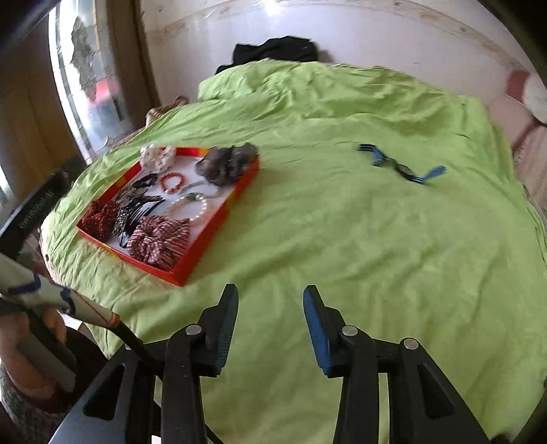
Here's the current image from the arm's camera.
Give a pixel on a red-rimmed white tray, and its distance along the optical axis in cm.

x=219, y=222, 27.2 cm

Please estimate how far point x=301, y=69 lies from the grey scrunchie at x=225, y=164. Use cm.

48.1

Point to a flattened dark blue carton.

Not visible.

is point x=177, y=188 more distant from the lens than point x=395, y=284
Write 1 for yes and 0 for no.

1

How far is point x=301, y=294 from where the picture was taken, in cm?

20.3

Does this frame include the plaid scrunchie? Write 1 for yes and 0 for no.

1

